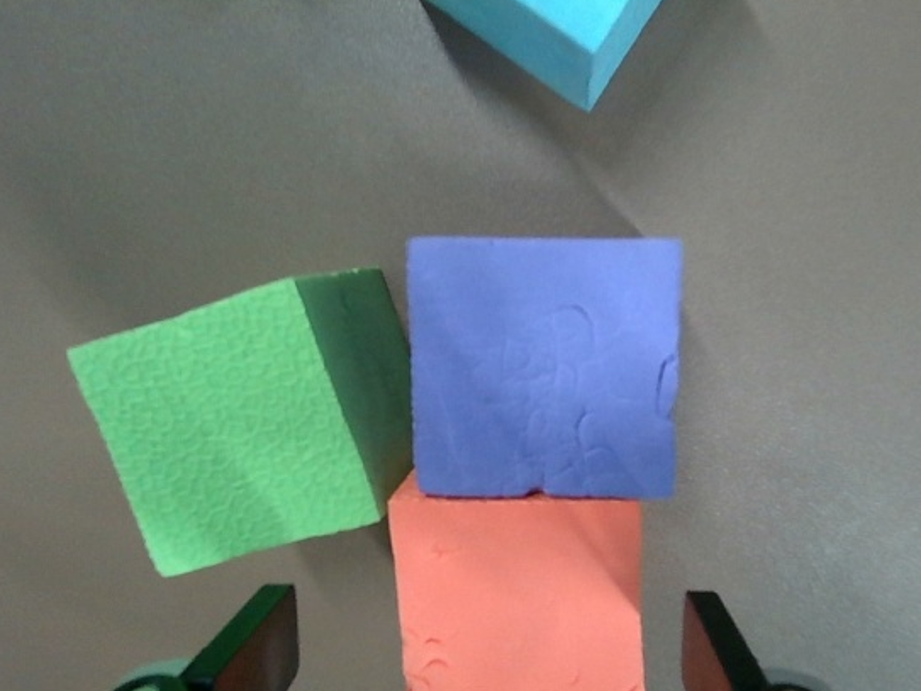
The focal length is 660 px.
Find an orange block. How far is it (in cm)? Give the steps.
Position in the image: (518, 588)
Opposite edges: (399, 606), (638, 606)
Size in the image = 638 - 399 = 239 px
Real size: about 5.6 cm
Distance = focal length * real size / size in the image = 660 * 5.6 / 239 = 15.5 cm
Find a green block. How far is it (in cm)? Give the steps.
Position in the image: (253, 411)
Opposite edges: (222, 301), (299, 538)
Size in the image = sqrt((299 - 222)^2 + (538 - 301)^2) = 249 px
Real size: about 5.7 cm
Distance = focal length * real size / size in the image = 660 * 5.7 / 249 = 15.1 cm
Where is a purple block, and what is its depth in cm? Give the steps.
Position in the image: (545, 338)
Opposite edges: (413, 366), (678, 369)
Size in the image = sqrt((678 - 413)^2 + (369 - 366)^2) = 265 px
Real size: about 5.7 cm
Distance = focal length * real size / size in the image = 660 * 5.7 / 265 = 14.2 cm
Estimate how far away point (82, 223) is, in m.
0.21
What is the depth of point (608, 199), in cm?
19.4
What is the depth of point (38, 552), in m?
0.23
